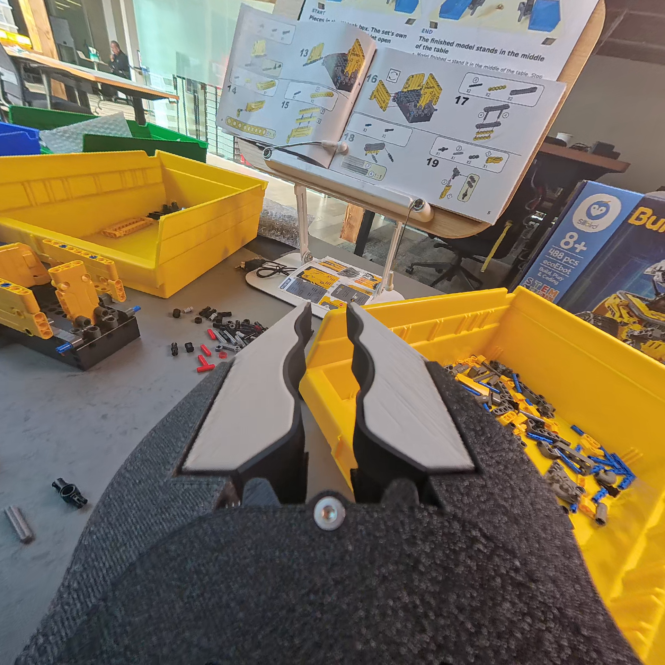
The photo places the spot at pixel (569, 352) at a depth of 30.6 centimeters.
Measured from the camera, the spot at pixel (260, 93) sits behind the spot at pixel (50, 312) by 9.0 centimeters.
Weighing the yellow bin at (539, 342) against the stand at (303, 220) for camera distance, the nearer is the yellow bin.
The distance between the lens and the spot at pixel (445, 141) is 27.6 centimeters.
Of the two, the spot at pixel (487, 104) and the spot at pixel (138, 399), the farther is the spot at pixel (487, 104).
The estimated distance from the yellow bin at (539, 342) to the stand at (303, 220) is 34.9 centimeters.
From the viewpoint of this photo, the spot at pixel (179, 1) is 396.7 centimeters away.
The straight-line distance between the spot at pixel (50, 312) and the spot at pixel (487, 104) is 44.3 centimeters.
